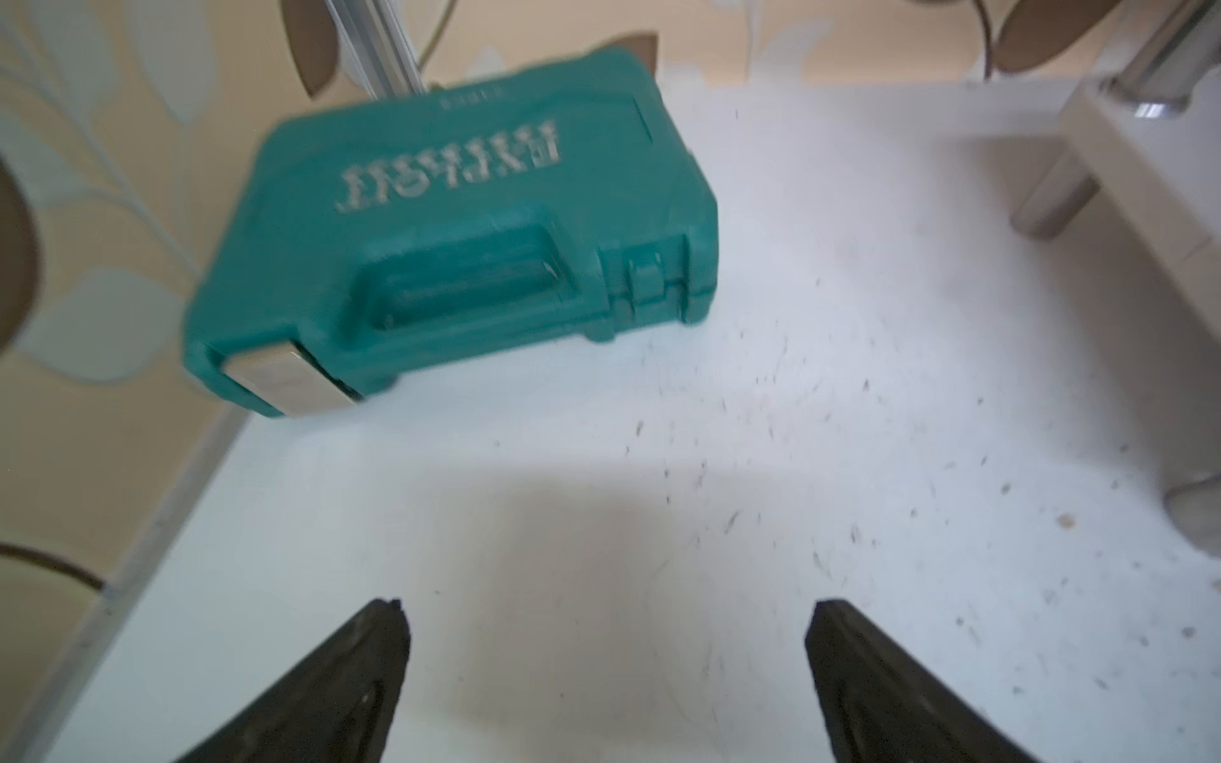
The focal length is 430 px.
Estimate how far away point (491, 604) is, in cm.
16.6
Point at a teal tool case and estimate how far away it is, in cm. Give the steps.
Position in the image: (489, 215)
Edges: (200, 287), (702, 175)
Apparent size = √((702 - 200)² + (287 - 175)²) = 514 px
True size ≈ 23.2 cm
Depth = focal length × true size / apparent size = 430 × 23.2 / 514 = 19.4 cm
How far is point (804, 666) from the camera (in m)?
0.147
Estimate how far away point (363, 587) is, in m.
0.174
